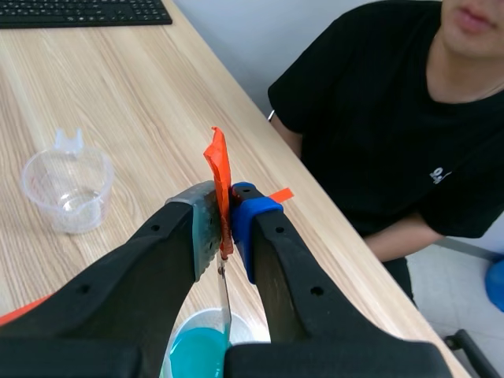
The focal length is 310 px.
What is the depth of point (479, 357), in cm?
111.4
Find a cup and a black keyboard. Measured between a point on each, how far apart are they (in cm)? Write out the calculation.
Cup: pixel (67, 179), depth ≈ 43.4 cm
Black keyboard: pixel (18, 13), depth ≈ 56.7 cm
Gap across the image ≈ 35.7 cm
Depth gap = 56.7 - 43.4 = 13.3 cm
Total distance = √(gap across the image² + depth gap²) = √(35.7² + 13.3²) = 38.1 cm
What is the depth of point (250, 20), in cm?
82.5
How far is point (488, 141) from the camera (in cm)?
47.8
